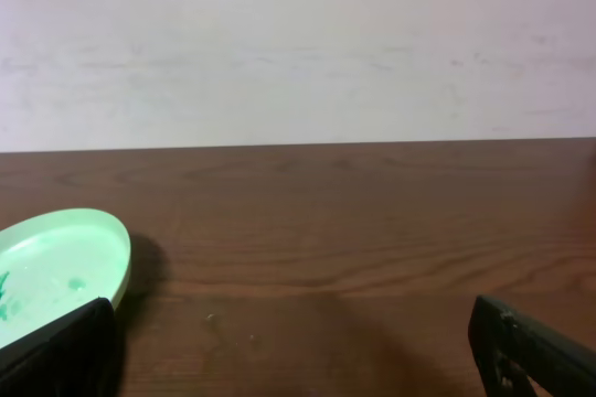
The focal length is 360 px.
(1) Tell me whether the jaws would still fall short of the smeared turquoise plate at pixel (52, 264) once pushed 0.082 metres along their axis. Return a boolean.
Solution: true
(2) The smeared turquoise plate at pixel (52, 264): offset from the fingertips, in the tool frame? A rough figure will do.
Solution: left: 22 centimetres, down: 12 centimetres, forward: 20 centimetres
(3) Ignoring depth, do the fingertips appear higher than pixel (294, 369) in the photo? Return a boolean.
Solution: true
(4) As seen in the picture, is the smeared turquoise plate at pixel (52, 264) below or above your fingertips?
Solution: above
